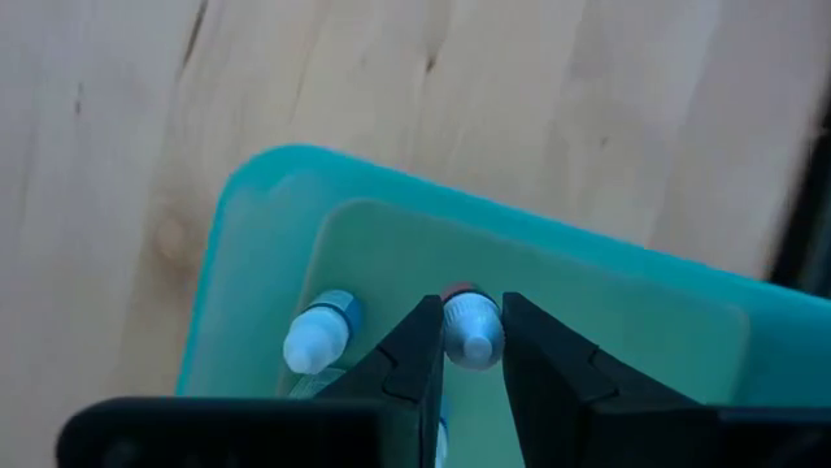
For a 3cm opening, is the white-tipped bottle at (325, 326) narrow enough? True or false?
True
